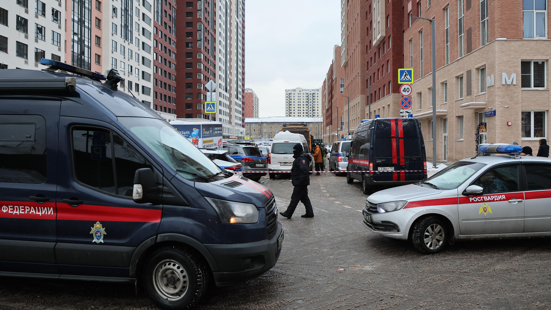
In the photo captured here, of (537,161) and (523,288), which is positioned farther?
(537,161)

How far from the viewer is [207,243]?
3871 mm

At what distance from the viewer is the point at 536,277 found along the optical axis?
16.1 ft

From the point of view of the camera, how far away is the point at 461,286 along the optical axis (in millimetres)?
4653

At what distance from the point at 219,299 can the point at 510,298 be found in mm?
3211

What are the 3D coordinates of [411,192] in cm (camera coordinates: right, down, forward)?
(228, 63, 652)

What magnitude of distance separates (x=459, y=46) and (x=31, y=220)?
29.6m

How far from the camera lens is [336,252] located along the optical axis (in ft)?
20.4

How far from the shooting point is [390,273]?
517cm

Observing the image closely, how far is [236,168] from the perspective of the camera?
13226 millimetres

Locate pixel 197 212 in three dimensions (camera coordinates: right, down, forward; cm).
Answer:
(-78, 57, 389)

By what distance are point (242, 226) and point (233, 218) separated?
0.13 meters

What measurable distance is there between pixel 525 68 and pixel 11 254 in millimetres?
26027

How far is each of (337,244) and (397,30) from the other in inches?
1691

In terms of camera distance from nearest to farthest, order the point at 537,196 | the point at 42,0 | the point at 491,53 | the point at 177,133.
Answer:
the point at 177,133 → the point at 537,196 → the point at 491,53 → the point at 42,0

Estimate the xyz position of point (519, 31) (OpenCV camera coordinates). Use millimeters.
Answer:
(13927, -7024, 22158)

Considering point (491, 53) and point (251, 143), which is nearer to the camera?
point (491, 53)

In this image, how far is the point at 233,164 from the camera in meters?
13.4

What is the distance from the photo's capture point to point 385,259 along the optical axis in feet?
19.0

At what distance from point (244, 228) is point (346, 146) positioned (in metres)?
18.2

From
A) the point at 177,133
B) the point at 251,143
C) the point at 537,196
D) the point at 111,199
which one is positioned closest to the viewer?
the point at 111,199

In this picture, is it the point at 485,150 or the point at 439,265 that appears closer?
the point at 439,265

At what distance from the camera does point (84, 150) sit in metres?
4.07
